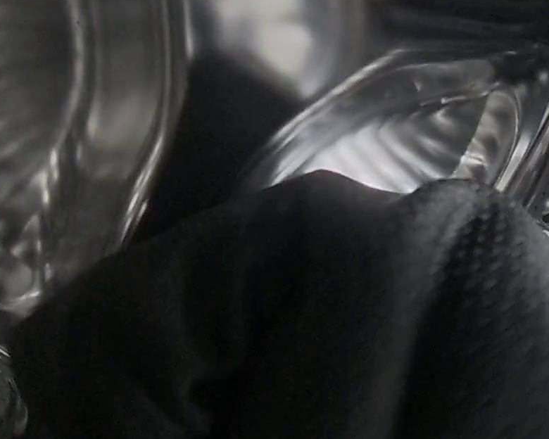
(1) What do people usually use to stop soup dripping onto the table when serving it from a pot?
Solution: A ladle and a bowl
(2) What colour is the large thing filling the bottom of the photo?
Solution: Black or very dark grey
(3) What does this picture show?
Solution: A close-up of dark fabric, partly with a dotted texture, in front of shiny, curved, glassy or metallic surfaces.
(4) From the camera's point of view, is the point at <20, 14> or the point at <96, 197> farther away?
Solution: point at <96, 197>
